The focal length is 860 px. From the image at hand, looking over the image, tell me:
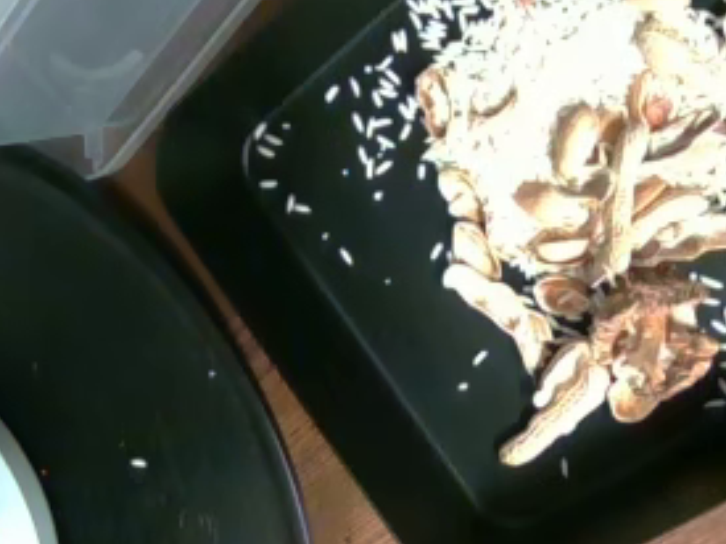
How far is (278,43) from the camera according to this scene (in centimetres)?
28.2

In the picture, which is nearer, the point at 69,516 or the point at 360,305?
the point at 360,305

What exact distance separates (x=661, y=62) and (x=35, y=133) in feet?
0.68

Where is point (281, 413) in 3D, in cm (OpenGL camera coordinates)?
(-3.0, -5.3, -32.5)

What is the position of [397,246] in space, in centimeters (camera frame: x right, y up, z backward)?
(1.2, 0.8, -29.0)

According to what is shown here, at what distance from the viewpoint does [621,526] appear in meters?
0.25

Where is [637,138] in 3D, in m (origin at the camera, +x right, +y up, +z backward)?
(0.079, 0.038, -0.242)

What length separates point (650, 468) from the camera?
268mm

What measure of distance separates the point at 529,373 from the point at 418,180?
0.241 feet

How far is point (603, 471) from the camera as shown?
27.8cm

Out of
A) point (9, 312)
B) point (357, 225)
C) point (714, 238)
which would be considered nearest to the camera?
point (714, 238)

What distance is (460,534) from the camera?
0.29 m

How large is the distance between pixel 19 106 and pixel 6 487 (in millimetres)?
173

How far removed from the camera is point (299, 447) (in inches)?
12.79

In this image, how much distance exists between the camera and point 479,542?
0.940 feet

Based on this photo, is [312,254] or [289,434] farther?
[289,434]

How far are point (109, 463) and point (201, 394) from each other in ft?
0.19

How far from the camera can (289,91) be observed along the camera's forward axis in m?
0.29

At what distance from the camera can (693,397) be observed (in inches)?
10.31

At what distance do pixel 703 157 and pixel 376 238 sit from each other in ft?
0.35

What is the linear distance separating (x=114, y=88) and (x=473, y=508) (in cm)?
19.8

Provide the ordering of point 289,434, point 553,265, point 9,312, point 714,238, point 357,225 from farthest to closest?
point 9,312 > point 289,434 > point 357,225 > point 553,265 > point 714,238

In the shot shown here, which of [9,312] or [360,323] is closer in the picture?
[360,323]
